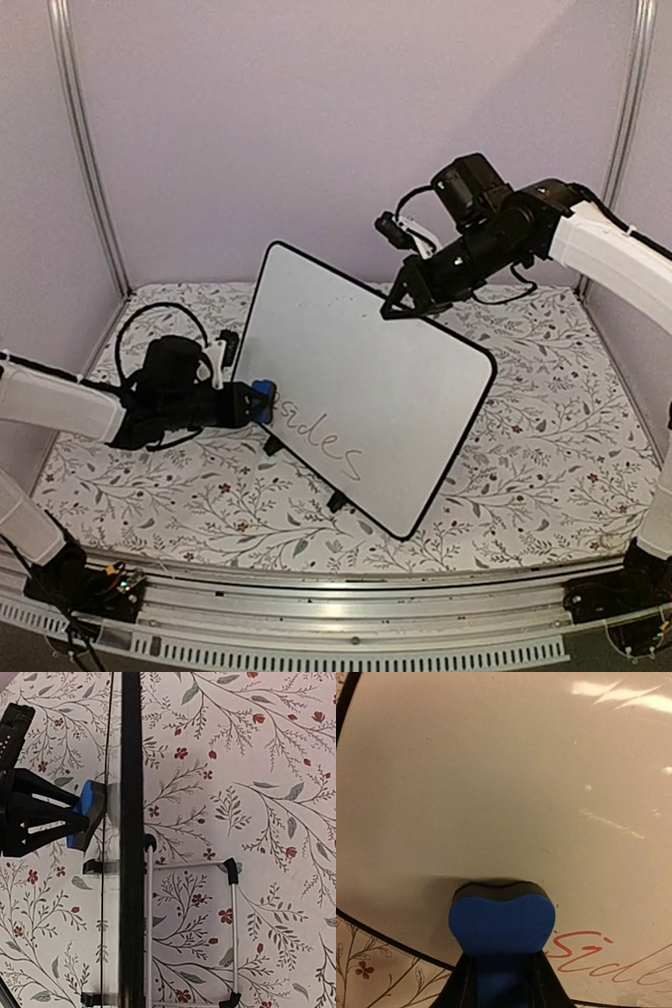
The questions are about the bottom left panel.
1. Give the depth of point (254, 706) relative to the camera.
Approx. 15 in.
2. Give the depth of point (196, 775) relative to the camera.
Approx. 15 in.
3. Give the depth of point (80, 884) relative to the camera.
Approx. 16 in.
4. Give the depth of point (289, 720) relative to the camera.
Approx. 15 in.
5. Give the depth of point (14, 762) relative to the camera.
Approx. 10 in.
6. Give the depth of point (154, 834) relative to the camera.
Approx. 15 in.
